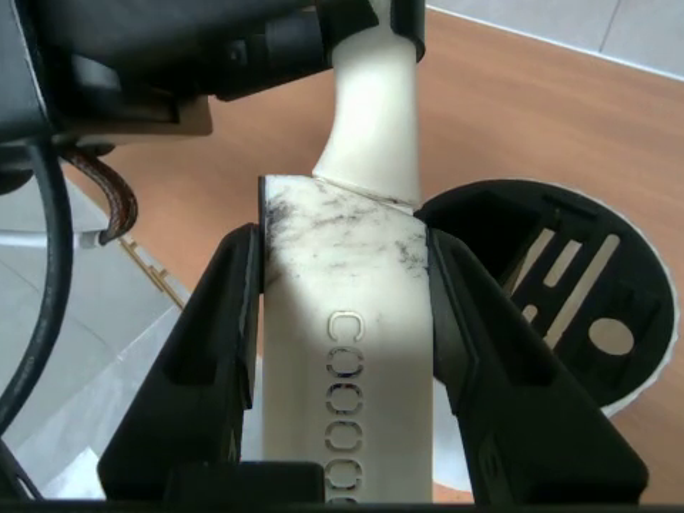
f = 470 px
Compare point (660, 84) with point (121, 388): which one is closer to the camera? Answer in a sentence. It looks like point (660, 84) is nearer.
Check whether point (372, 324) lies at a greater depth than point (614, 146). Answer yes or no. no
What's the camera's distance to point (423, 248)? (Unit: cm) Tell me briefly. Roughly 13.0 cm.
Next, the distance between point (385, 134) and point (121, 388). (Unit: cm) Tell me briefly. Close to 140.7 cm.
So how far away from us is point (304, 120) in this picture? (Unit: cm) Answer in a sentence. It's 67.2 cm away.
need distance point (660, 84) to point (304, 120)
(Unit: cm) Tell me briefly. Straight line: 46.5 cm.
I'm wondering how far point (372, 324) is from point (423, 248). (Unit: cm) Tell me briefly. Close to 2.6 cm.
